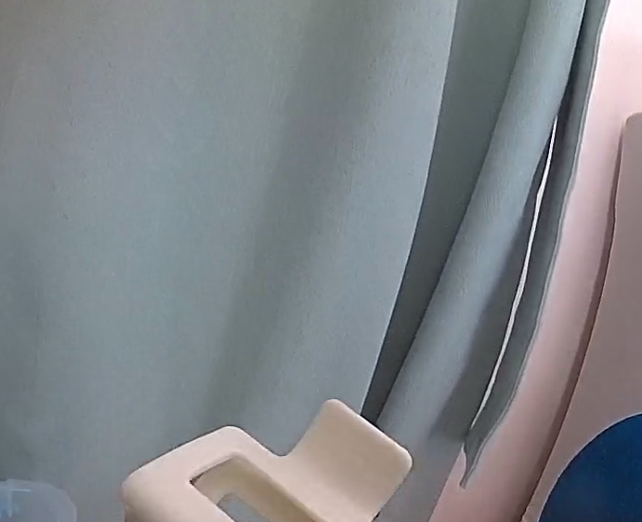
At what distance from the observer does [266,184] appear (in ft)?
1.300

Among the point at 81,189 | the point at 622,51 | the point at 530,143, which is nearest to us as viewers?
the point at 81,189

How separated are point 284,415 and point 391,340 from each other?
102 mm

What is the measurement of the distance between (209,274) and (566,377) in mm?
359

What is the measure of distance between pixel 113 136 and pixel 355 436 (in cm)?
28.7

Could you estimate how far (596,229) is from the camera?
50.2cm

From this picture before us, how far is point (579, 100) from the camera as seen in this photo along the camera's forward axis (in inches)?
15.62

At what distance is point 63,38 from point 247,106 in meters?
0.128

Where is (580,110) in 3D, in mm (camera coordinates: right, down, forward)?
(195, -122, 396)

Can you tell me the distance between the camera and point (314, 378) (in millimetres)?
413

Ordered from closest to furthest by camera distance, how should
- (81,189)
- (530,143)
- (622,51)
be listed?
1. (81,189)
2. (530,143)
3. (622,51)

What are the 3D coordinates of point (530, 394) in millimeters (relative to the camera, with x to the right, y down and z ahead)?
(207, 121, 524)

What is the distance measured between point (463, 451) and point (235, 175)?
331 millimetres

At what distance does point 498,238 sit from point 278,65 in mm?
198

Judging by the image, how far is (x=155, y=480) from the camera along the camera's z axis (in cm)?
9.2

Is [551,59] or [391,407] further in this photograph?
[391,407]

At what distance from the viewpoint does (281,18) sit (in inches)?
14.33

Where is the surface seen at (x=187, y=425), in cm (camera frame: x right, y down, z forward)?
(-10.7, 13.0, 43.9)

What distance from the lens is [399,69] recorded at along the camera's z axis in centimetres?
36.6

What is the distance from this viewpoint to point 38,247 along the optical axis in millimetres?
338

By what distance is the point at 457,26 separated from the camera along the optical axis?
39.6 cm

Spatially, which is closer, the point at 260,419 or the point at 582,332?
the point at 260,419

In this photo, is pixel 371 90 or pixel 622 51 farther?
pixel 622 51
